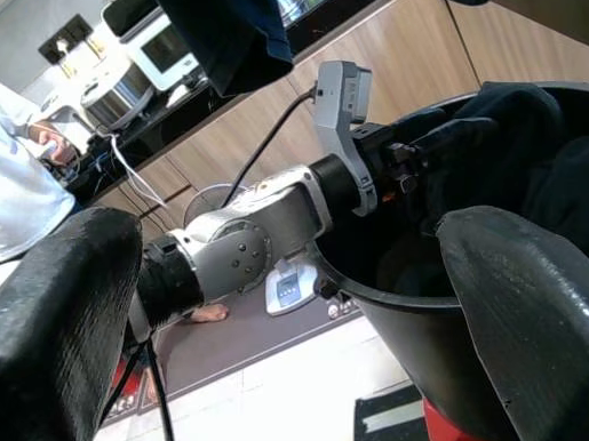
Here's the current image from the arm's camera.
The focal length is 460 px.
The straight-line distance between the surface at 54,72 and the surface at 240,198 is 171.5 centimetres.
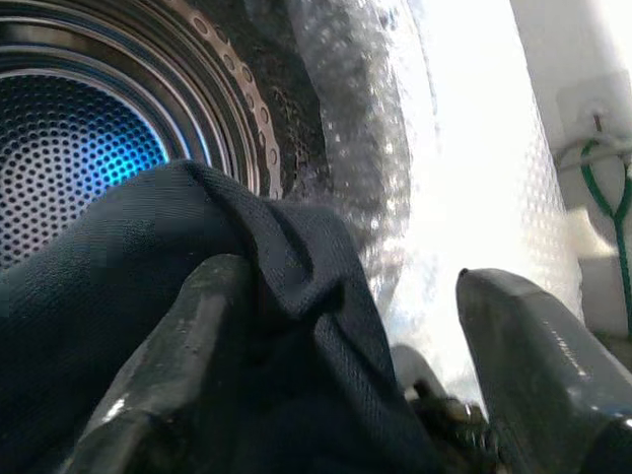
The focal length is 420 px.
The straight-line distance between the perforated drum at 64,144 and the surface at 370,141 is 58.7 centimetres.
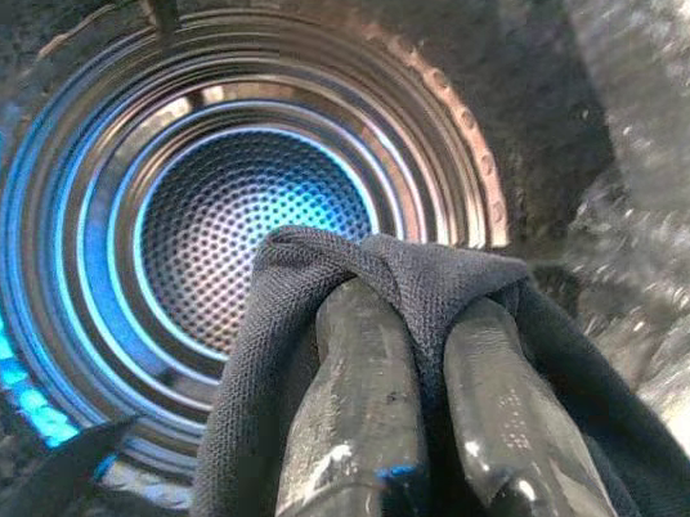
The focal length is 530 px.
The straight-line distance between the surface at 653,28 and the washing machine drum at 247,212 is 56.0 centimetres.
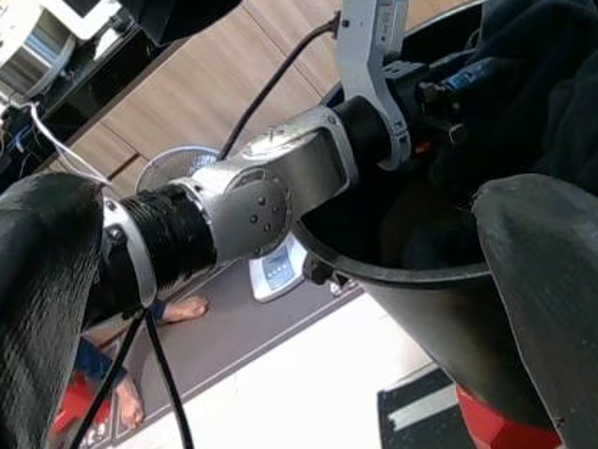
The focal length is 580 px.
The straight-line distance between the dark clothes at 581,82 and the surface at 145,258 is 25.4 centimetres.
